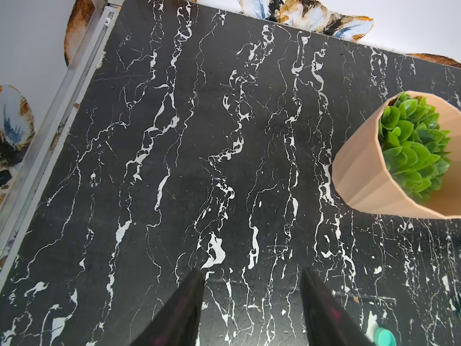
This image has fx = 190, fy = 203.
Query: If this photo were cut into a left photo and a right photo, which one, left or right, would the plant pot seen at 366,188 mostly be missing from?
Options: left | right
Result: left
Query: Which way should I slide the crop box to centre the green plant seen at 413,137, right or left?
Options: right | left
Result: right
